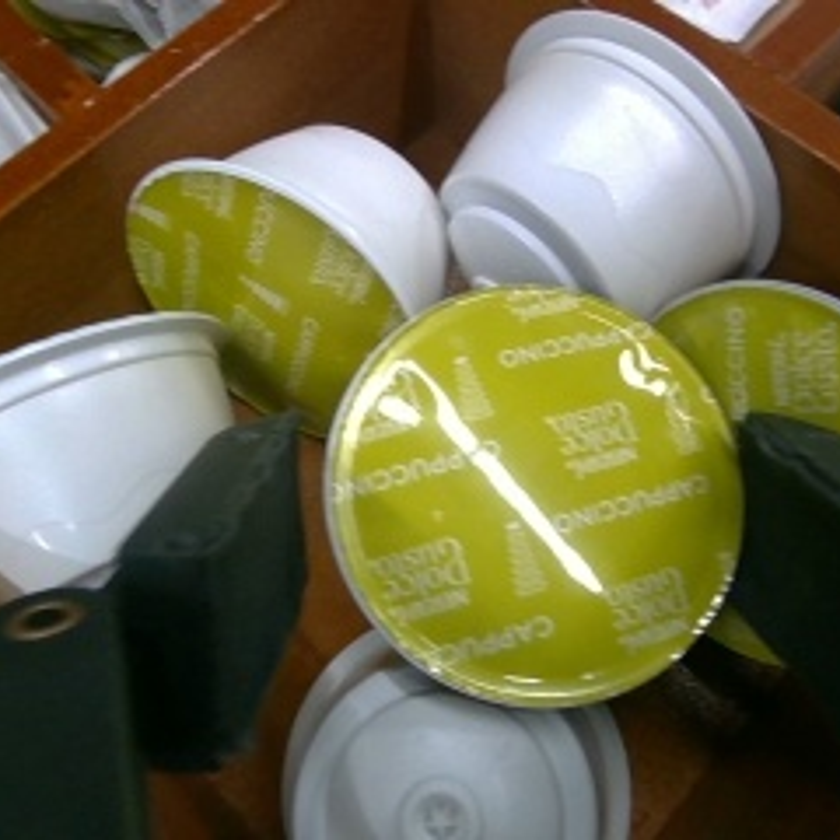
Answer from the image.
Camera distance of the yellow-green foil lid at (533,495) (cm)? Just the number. 8.8
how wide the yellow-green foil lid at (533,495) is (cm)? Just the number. 4.6
